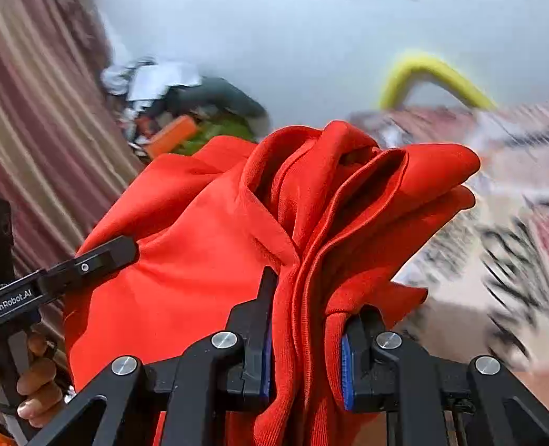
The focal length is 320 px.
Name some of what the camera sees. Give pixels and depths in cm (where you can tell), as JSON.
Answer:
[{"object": "yellow hoop", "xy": [431, 69]}, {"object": "patterned cover", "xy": [546, 229], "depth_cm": 38.0}]

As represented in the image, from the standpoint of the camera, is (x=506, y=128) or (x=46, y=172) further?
(x=46, y=172)

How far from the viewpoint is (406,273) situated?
17.16 inches

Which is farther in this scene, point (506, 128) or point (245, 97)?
point (245, 97)

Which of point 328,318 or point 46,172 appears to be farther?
point 46,172

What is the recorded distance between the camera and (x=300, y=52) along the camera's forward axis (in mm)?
1333

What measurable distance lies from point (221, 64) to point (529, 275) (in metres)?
1.669

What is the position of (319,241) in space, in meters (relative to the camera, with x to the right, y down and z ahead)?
(0.012, 0.005, 0.086)

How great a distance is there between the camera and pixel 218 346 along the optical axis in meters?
0.074

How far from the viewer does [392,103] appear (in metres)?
1.298

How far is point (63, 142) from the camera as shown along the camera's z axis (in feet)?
4.844

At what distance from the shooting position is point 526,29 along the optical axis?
761 millimetres

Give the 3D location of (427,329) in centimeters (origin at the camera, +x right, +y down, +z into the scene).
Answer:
(18.1, 13.2, 34.7)

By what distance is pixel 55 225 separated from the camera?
1403mm

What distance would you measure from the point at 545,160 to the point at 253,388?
24.21 inches

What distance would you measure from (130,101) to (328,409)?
5.631 ft

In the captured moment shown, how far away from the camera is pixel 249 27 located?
4.396 ft

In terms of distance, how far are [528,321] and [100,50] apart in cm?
228.6
